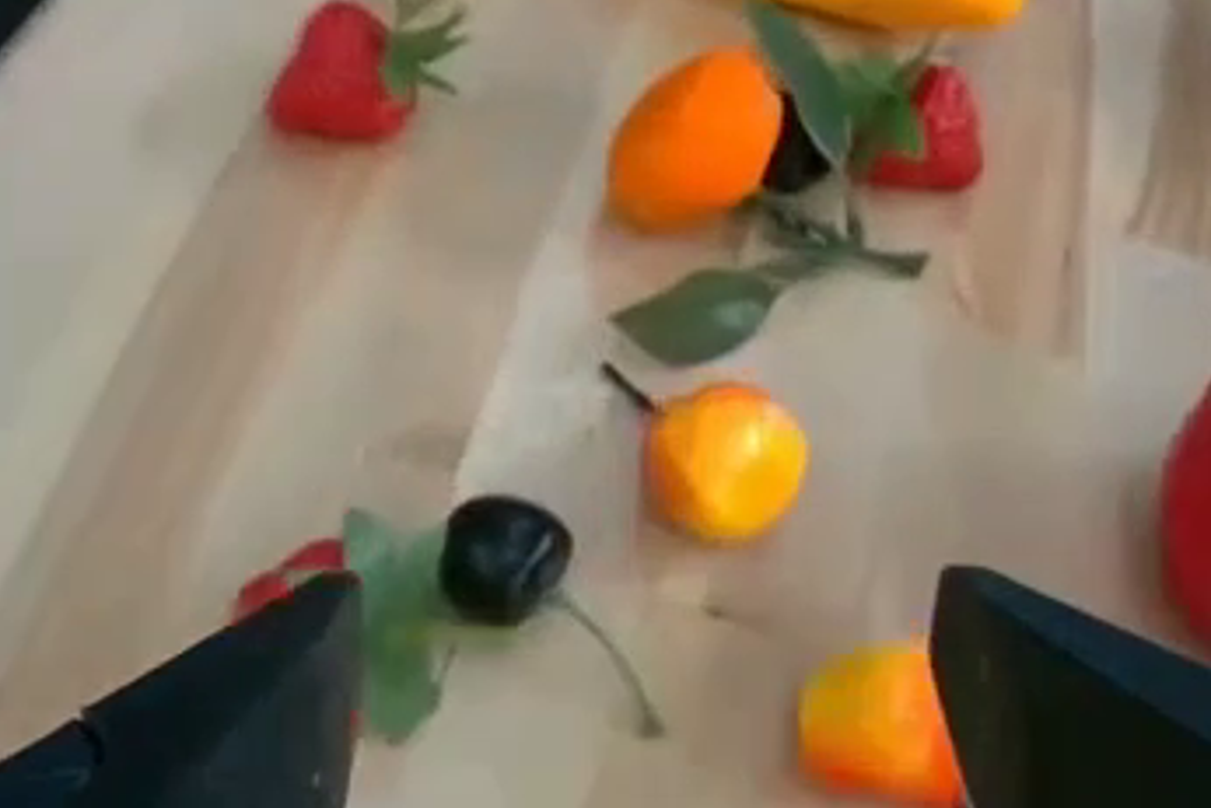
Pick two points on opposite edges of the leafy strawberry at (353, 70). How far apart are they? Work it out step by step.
True span ≈ 4.6 cm
Edges: (269, 92), (459, 43)
Span in the image = √((459 − 269)² + (92 − 43)²) = 196 px
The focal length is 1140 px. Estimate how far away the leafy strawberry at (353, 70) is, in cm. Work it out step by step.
Distance = focal length × true span / span in the image = 1140 × 4.6 / 196 = 26.8 cm
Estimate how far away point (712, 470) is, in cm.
21.7
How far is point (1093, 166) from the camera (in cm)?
31.0
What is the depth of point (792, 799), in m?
0.21
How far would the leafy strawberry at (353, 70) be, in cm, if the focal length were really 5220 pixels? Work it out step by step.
Distance = focal length × true span / span in the image = 5220 × 4.6 / 196 = 122.5 cm
